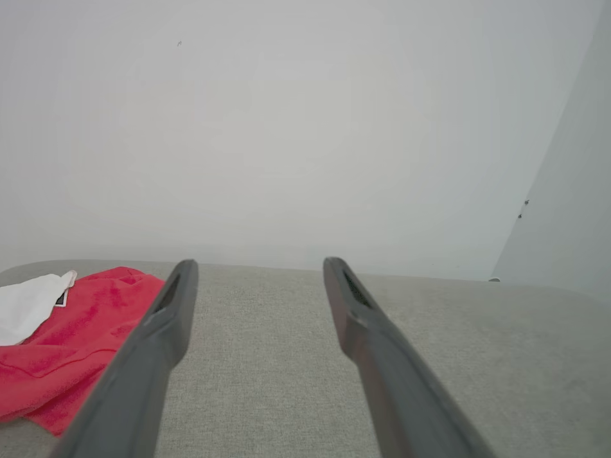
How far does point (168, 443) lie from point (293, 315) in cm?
19.9

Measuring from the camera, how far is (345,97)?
0.589m

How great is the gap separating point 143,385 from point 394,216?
697 mm

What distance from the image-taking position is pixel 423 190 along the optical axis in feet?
2.326

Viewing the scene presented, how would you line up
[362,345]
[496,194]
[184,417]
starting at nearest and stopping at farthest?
[362,345] → [184,417] → [496,194]

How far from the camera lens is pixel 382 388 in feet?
0.228

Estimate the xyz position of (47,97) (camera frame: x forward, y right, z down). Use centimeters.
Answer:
(46.1, -43.1, -22.2)

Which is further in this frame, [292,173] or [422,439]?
[292,173]

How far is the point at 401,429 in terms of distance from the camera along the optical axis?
6.2 centimetres

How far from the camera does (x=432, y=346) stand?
391mm

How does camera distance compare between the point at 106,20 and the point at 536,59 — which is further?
the point at 536,59

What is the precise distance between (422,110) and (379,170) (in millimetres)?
138

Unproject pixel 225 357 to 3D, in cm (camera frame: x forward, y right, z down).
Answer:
(31.7, -8.2, 13.2)

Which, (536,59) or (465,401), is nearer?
(465,401)

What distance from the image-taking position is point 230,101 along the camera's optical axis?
1.775 ft

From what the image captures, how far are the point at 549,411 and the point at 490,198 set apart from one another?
52.1 cm

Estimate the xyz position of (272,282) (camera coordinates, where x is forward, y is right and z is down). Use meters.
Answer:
(0.470, -0.050, 0.080)

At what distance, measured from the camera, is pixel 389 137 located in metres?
0.642

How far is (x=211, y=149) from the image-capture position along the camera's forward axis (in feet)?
1.852

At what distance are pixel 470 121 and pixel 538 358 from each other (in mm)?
458

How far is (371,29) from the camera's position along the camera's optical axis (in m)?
0.552

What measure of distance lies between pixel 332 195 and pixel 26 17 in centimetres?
60.8

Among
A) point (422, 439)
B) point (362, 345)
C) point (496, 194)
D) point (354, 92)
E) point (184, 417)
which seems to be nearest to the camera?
point (422, 439)
